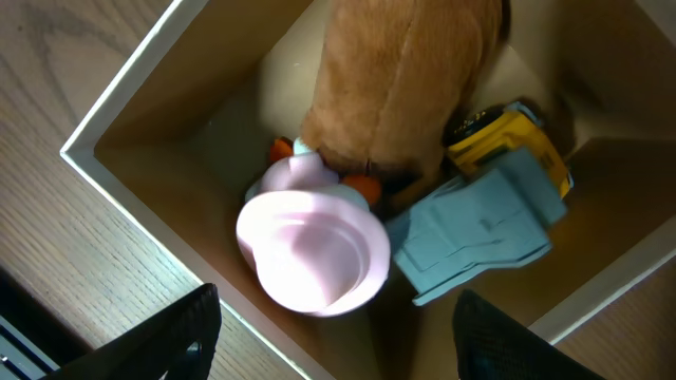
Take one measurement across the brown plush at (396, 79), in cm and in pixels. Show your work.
Physical size ≈ 6.3 cm
Endpoints: (321, 61), (467, 97)
Size in the image = √((467 − 321)² + (97 − 61)²) = 150 px
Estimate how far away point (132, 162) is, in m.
0.156
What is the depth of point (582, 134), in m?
0.207
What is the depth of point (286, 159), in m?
0.183
